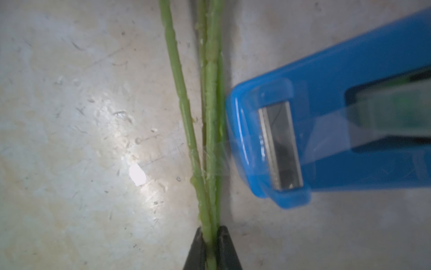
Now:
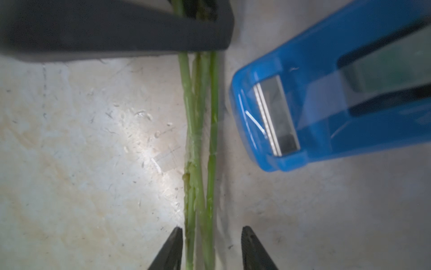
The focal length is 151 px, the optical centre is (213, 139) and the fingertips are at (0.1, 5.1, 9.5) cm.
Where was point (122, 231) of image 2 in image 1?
[86, 247]
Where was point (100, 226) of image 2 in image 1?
[58, 240]
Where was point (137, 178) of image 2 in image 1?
[110, 188]
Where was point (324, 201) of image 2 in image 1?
[309, 225]
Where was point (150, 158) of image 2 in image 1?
[127, 166]
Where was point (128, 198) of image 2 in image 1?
[97, 209]
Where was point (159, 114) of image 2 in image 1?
[142, 118]
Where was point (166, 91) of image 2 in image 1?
[153, 93]
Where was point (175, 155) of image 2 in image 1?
[158, 165]
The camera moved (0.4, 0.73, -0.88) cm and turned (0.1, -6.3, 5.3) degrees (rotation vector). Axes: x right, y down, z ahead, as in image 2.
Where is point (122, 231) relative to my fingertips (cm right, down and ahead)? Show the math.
In image 1: (86, 247)
Lens distortion: small
Without the rotation = (86, 247) rotated by (-0.1, 6.3, -5.3) degrees = (121, 249)
Shift in y = 249 − 231 = 18 px
Pixels from centre = 249 − 139 = 110 px
Depth = (focal length × move down − pixels from centre × move ahead) / shift = (151 × 0.73 − 110 × (-0.88)) / 18 = (110.23 − (-96.8)) / 18 = 207.03 / 18 = 11.5 cm
Right of the camera ≈ -6.9 cm
Down from the camera ≈ 6.6 cm
Offset = (right, down, depth) − fingertips = (-6.9, 6.6, 11.5) − (0.1, 5.1, 9.5) = (-7.0, 1.5, 2.0) cm
If I closed now, would that point be between the fingertips? no
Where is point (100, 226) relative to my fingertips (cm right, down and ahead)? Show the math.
In image 1: (58, 240)
Lens distortion: small
Without the rotation = (58, 240) rotated by (-0.1, 6.3, -5.3) degrees = (97, 243)
Shift in y = 243 − 226 = 17 px
Pixels from centre = 243 − 139 = 104 px
Depth = (focal length × move down − pixels from centre × move ahead) / shift = (151 × 0.73 − 104 × (-0.88)) / 17 = (110.23 − (-91.52)) / 17 = 201.75 / 17 = 11.9 cm
Right of the camera ≈ -8.9 cm
Down from the camera ≈ 6.4 cm
Offset = (right, down, depth) − fingertips = (-8.9, 6.4, 11.9) − (0.1, 5.1, 9.5) = (-9.0, 1.3, 2.4) cm
If I closed now, would that point be between the fingertips? no
